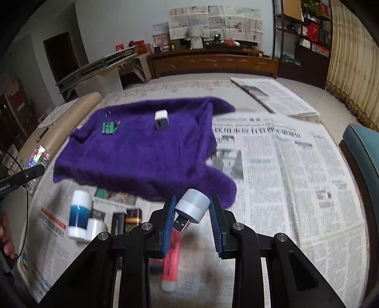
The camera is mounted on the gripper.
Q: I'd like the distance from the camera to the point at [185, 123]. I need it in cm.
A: 28.5 cm
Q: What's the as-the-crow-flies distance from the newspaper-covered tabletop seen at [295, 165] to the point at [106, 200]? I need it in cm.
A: 30.9 cm
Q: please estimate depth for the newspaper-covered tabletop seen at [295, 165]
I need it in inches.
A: 7.7 in
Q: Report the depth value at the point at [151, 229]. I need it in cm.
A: 7.0 cm
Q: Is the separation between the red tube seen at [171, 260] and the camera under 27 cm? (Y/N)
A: Y
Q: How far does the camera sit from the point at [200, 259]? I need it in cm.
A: 13.6 cm
